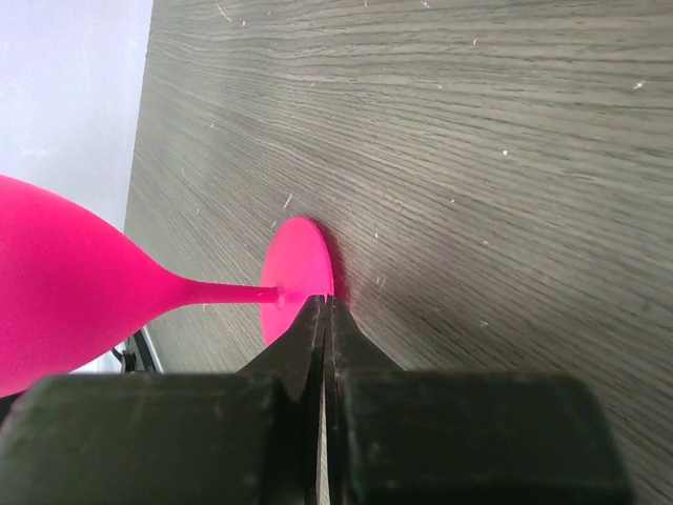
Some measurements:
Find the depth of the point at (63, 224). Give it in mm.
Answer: 127 millimeters
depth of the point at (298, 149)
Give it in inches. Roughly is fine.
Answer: 8 inches
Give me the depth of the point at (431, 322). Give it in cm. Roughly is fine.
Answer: 13 centimeters
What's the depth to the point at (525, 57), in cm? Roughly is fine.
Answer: 11 centimeters
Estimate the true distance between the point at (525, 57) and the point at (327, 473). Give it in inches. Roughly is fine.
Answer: 4 inches
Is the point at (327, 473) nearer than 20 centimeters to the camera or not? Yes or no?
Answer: Yes
